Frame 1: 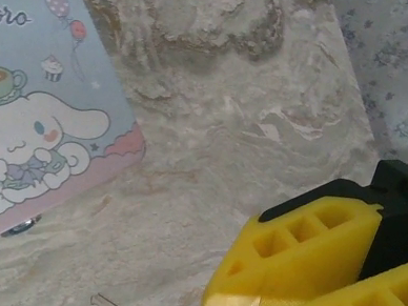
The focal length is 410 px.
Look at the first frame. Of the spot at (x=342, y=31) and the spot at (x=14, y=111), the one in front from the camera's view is the spot at (x=14, y=111).
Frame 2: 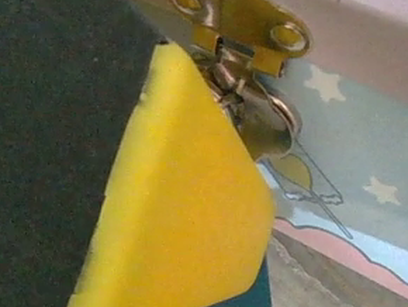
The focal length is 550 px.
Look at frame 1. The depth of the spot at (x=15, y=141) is 9.1 inches.
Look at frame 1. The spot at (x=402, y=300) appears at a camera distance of 4.4 inches.
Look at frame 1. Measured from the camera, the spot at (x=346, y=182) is 6.1 inches away.
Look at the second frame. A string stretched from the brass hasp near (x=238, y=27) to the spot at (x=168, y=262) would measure 1.5 inches.
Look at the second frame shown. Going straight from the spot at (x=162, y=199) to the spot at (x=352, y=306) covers 5.3 inches.
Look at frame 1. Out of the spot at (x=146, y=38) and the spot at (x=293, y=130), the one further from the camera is the spot at (x=293, y=130).
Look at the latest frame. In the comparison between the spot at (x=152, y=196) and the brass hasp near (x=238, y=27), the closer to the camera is the spot at (x=152, y=196).
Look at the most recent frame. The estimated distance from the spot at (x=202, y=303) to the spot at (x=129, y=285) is 0.7 inches.
